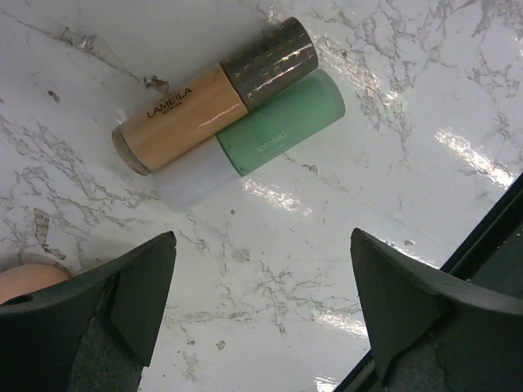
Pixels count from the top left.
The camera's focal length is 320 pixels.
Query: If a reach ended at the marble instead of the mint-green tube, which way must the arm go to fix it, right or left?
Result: left
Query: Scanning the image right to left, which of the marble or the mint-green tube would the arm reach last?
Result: the mint-green tube
